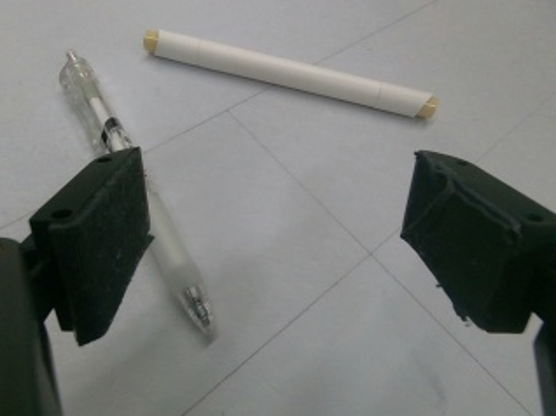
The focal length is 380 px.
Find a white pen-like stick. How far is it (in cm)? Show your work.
Location: (404, 100)
Opposite edges: (144, 39), (436, 108)
Span in the image = sqrt((436 - 144)**2 + (108 - 39)**2) = 300 px
True span ~ 14.6 cm
Depth = focal length * true span / span in the image = 380 * 14.6 / 300 = 18.5 cm
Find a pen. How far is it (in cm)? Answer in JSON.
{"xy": [77, 79], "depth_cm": 17.4}
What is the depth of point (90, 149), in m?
0.161
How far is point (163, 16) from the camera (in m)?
0.207
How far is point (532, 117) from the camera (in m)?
0.191
